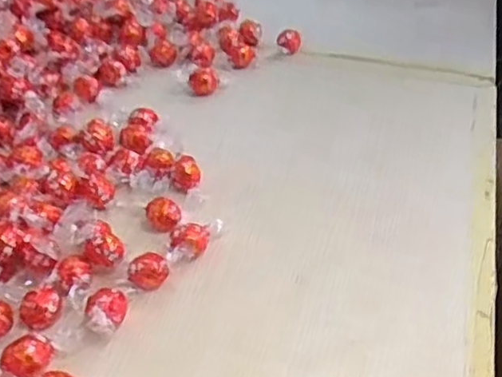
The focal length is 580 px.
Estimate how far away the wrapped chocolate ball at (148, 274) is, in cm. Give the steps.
Edges: (127, 272), (169, 272)
True span ≈ 3.4 cm
Span in the image = 169 − 127 = 42 px
Distance = focal length × true span ÷ span in the image = 580 × 3.4 ÷ 42 = 47.0 cm
